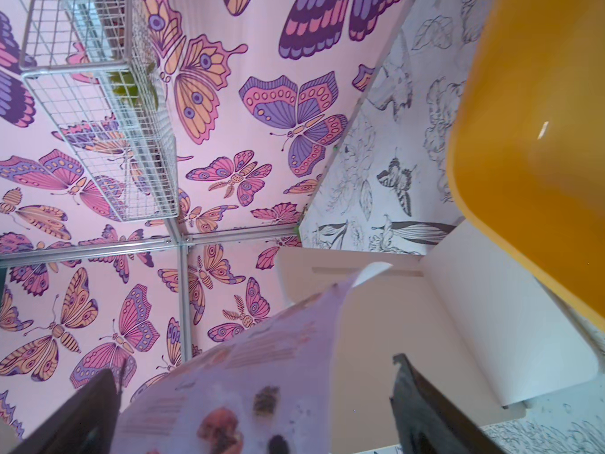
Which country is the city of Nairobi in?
Kenya
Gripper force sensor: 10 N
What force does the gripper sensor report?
10 N
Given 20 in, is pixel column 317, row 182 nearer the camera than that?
nope
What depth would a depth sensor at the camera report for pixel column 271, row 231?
~40.7 in
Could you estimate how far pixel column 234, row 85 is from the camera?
~19.0 in
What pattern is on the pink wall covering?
Butterflies
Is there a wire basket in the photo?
Yes, there is a wire basket.
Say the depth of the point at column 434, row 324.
~13.8 in
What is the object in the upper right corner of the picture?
It is a smooth yellow-orange container.
